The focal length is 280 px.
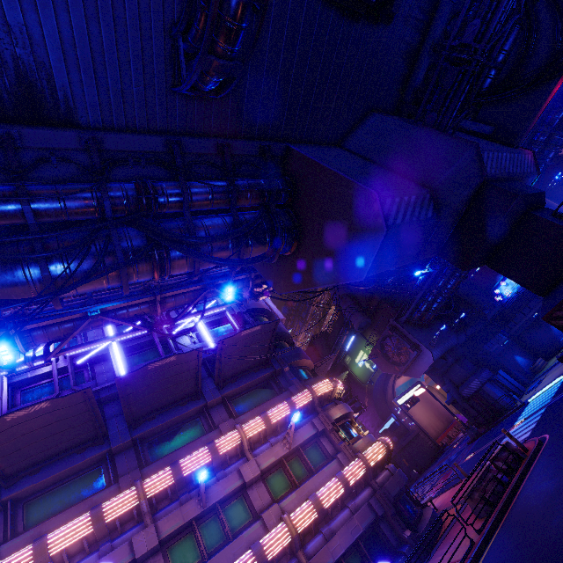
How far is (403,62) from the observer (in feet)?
36.6

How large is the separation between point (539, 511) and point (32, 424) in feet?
62.8

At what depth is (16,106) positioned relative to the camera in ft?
19.9

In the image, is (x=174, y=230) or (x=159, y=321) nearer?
(x=174, y=230)

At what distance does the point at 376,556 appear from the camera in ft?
44.1

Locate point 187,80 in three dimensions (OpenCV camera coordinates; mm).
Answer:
(-2149, -4611, 6457)

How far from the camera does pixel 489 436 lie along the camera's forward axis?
83.4 feet

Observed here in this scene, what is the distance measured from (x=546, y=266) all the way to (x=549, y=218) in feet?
4.92

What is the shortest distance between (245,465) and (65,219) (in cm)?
1388

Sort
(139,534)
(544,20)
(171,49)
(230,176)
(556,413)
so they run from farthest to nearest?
(556,413), (139,534), (544,20), (230,176), (171,49)

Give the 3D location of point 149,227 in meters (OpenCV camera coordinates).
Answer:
(-3.43, -1.41, 7.35)

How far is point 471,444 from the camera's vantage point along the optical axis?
28781 millimetres

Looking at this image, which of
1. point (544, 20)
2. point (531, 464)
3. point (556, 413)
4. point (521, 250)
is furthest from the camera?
point (556, 413)

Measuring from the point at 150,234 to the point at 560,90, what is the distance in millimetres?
28194

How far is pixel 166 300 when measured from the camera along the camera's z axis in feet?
44.6

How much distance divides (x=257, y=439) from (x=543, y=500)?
12307 mm

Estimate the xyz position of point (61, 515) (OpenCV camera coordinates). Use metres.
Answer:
(-9.28, 9.84, 11.86)

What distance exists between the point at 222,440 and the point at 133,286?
930cm

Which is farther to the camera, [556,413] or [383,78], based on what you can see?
[556,413]

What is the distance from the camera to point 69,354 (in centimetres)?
1692

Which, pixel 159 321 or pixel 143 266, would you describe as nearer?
pixel 143 266

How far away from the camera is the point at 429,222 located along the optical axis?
888 cm

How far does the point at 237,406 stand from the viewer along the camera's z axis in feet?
58.2
